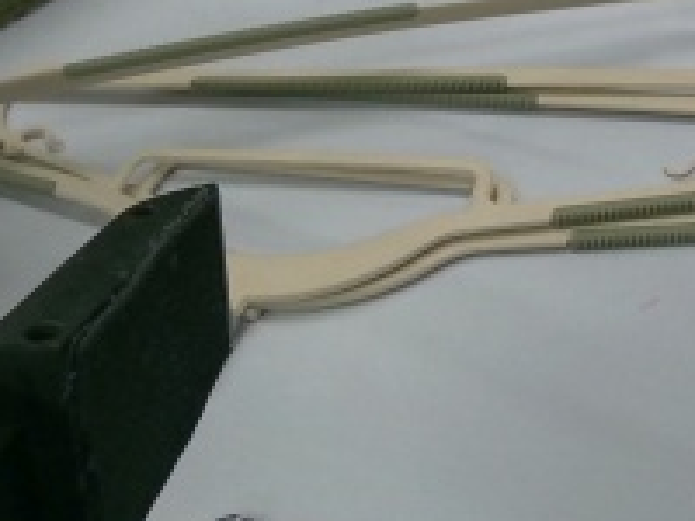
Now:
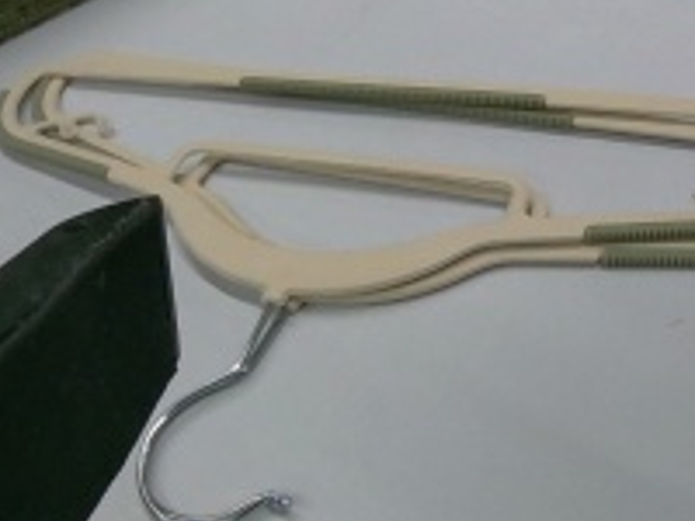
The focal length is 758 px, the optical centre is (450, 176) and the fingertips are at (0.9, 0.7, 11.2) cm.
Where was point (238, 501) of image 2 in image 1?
out of view
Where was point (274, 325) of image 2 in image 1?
[234, 336]
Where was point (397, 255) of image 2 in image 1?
[361, 252]
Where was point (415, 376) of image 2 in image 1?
[383, 379]
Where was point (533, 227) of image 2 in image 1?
[499, 214]
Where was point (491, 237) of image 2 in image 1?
[457, 227]
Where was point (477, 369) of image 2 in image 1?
[447, 367]
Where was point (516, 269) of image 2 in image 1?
[483, 258]
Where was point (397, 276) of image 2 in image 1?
[362, 274]
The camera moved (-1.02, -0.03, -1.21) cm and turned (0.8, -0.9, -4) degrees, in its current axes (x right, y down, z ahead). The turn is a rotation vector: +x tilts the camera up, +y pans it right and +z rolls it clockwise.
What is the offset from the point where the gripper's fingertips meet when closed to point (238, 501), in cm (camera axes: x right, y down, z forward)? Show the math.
Same point in image 1: out of view, so can't triangulate
Depth ≈ 21.3 cm
Right of the camera = (x - centre x) × depth / focal length = (238 - 450) × 21.3 / 758 = -6.0 cm
Down from the camera = (y - centre y) × depth / focal length = (501 - 176) × 21.3 / 758 = 9.1 cm
Offset = (right, down, depth) - fingertips = (-6.0, 9.1, 21.3) - (0.9, 0.7, 11.2) = (-6.9, 8.4, 10.1) cm
Would closing now pinch that exact spot? no
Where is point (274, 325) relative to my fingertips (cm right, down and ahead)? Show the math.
Same point in image 1: (234, 336)
Lens distortion: small
With the camera's turn undone = (234, 336) rotated by (-0.8, 0.9, 4) degrees = (235, 331)
Disparity in x = 235 - 274 = -39 px
Pixels from centre = 235 - 450 = -215 px
Depth = (focal length × move right - pixels from centre × move ahead) / disparity = (758 × (-1.02) - (-215) × (-1.21)) / (-39) = (-773.16 - 260.15) / (-39) = -1033.31 / (-39) = 26.5 cm
Right of the camera = (x - centre x) × depth / focal length = (274 - 450) × 26.5 / 758 = -6.2 cm
Down from the camera = (y - centre y) × depth / focal length = (325 - 176) × 26.5 / 758 = 5.2 cm
Offset = (right, down, depth) - fingertips = (-6.2, 5.2, 26.5) - (0.9, 0.7, 11.2) = (-7.1, 4.5, 15.3) cm
Would closing now pinch that exact spot? no
